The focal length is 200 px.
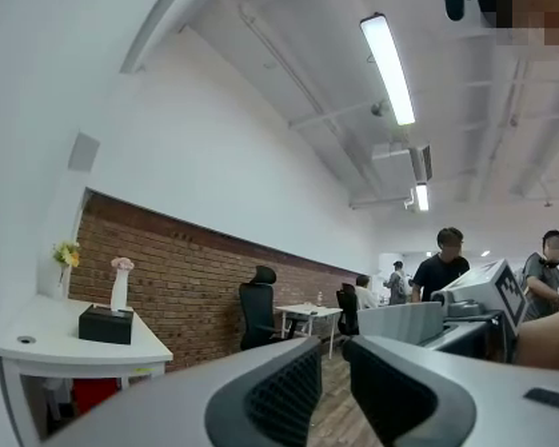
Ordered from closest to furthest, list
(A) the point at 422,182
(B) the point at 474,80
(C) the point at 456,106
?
(B) the point at 474,80, (C) the point at 456,106, (A) the point at 422,182

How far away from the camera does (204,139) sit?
176.3 centimetres

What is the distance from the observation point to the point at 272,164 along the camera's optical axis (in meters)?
2.38

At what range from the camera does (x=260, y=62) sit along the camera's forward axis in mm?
1882

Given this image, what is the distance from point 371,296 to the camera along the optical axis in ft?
9.08

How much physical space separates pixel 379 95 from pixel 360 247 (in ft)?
10.54

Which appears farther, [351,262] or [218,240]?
[351,262]

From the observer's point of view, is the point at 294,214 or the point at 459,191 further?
the point at 459,191

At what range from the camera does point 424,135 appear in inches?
95.64

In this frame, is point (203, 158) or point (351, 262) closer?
point (203, 158)

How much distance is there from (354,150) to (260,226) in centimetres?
201.8

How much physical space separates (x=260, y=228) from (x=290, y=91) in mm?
1607

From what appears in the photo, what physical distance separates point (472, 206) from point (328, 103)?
4.24 metres

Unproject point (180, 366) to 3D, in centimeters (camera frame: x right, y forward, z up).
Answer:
(-91.4, 148.4, -117.0)

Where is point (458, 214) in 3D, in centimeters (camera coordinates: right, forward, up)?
(421.9, 361.7, 33.5)

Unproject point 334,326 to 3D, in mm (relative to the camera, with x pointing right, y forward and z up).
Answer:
(771, 2726, -1563)

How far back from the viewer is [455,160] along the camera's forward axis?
265.5cm

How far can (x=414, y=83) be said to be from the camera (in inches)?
69.99

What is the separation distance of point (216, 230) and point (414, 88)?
8.821 feet

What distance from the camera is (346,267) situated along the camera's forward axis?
3.68 meters

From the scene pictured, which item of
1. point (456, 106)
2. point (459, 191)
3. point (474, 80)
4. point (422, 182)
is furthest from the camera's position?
point (459, 191)

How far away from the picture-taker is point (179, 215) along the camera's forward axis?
62.04 inches

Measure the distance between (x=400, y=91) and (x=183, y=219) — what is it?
7.166 ft
